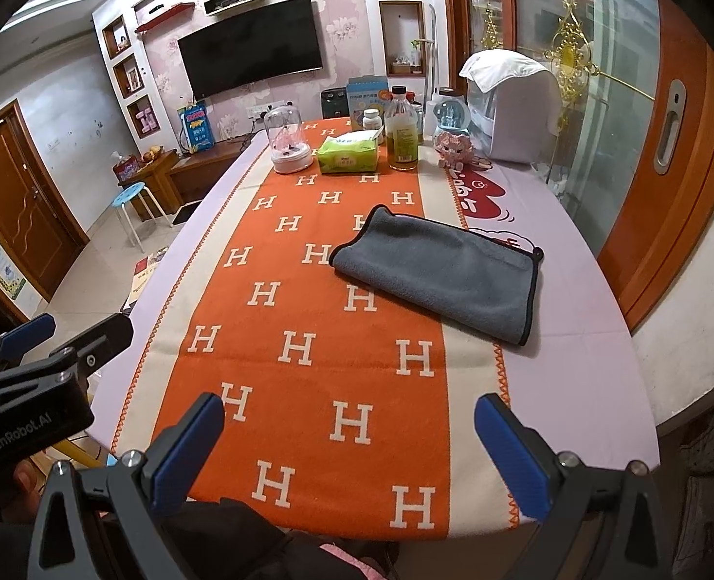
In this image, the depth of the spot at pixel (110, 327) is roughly 107 mm.
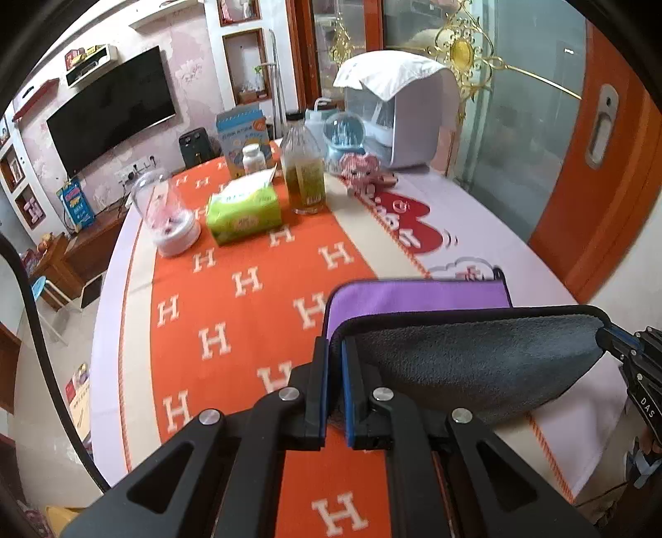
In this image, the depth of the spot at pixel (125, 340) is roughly 327 mm.
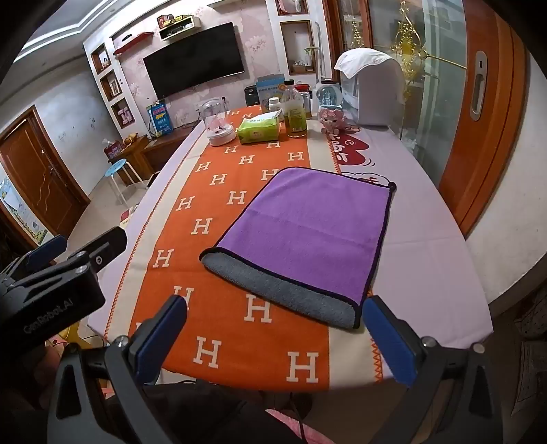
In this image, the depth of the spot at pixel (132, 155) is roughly 2061 mm.
